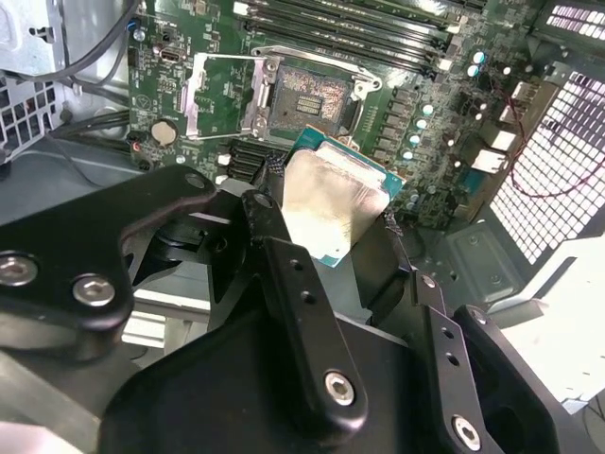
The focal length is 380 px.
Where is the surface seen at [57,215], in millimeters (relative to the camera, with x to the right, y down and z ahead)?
(-46, -2, 71)

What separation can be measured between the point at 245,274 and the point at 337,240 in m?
0.068

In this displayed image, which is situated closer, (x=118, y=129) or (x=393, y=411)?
(x=393, y=411)

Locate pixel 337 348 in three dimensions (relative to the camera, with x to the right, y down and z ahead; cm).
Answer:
(0.7, 2.3, 6.9)

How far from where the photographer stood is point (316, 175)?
0.457 feet

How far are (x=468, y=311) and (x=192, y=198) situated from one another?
0.281 ft

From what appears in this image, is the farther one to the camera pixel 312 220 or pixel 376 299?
pixel 312 220

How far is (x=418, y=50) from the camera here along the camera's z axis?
0.273m

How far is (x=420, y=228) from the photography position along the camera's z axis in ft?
1.184

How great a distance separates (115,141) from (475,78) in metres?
0.310

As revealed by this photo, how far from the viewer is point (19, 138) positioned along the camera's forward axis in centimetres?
27.4

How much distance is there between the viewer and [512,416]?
0.288ft

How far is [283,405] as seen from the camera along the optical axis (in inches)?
2.46

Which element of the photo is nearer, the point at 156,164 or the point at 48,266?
the point at 48,266

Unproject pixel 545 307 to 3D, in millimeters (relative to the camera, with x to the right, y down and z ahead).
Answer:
(156, 52, 236)

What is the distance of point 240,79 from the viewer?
29.2cm

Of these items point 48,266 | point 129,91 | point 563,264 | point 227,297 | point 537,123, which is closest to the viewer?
point 48,266

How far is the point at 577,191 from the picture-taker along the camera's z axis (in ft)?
0.738

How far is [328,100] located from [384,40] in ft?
0.192

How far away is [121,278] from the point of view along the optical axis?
6.5 centimetres

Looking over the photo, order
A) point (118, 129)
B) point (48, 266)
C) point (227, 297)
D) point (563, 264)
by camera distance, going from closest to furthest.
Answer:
point (48, 266)
point (227, 297)
point (563, 264)
point (118, 129)

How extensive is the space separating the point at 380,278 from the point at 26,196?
0.274 meters

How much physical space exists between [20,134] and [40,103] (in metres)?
0.032
